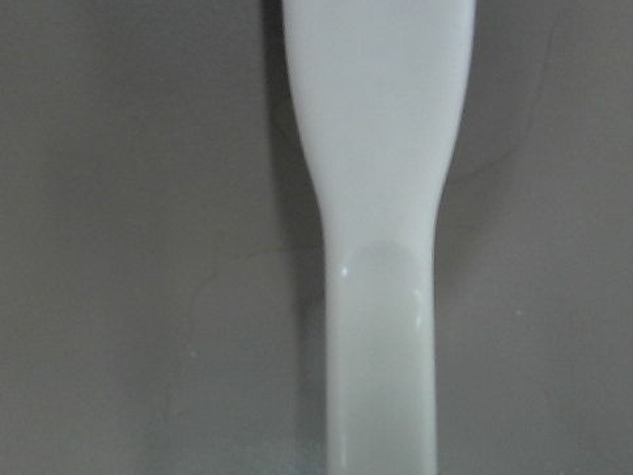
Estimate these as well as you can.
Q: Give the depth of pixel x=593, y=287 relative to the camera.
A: About 20.0 centimetres
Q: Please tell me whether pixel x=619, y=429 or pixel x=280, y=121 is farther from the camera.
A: Pixel x=619, y=429
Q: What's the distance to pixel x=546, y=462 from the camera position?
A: About 22.1 centimetres
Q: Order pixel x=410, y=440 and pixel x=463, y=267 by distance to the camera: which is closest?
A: Pixel x=410, y=440
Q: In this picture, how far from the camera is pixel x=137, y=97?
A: About 17.6 centimetres
